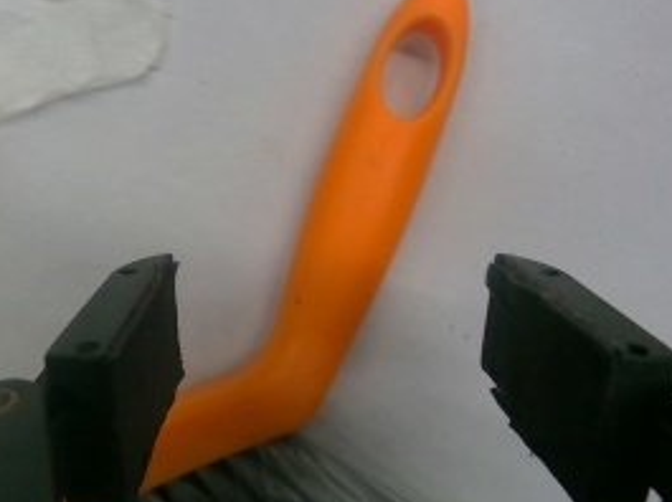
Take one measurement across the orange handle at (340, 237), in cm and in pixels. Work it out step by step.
Actual size ≈ 12.6 cm
Opposite edges: (216, 460), (468, 8)
Apparent size = √((468 - 216)² + (460 - 8)²) = 518 px
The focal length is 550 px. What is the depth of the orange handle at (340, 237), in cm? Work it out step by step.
Distance from the camera = focal length · actual size / apparent size = 550 · 12.6 / 518 = 13.4 cm
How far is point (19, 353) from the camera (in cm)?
14.6
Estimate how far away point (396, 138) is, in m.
0.130
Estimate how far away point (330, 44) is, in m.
0.145
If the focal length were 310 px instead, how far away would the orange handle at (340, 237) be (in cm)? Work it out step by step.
Distance from the camera = focal length · actual size / apparent size = 310 · 12.6 / 518 = 7.5 cm
